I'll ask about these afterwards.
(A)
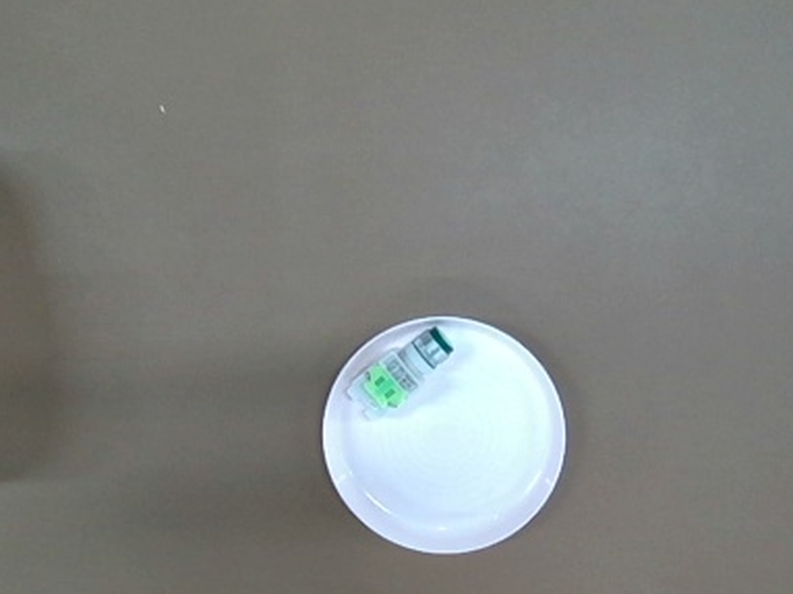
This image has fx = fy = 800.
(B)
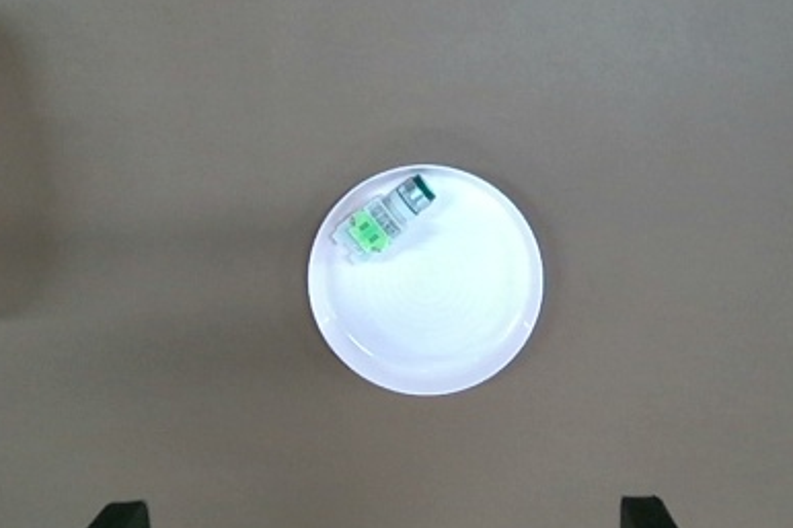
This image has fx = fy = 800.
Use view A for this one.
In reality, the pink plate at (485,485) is 19 cm wide.
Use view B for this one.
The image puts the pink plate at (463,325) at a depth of 64 cm.
